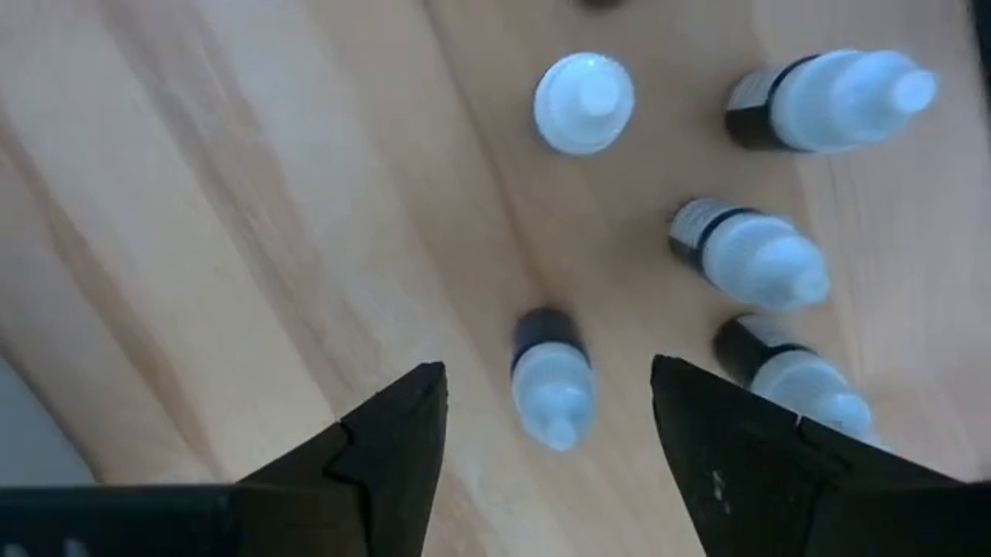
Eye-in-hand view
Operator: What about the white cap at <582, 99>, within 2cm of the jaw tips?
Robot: Nope
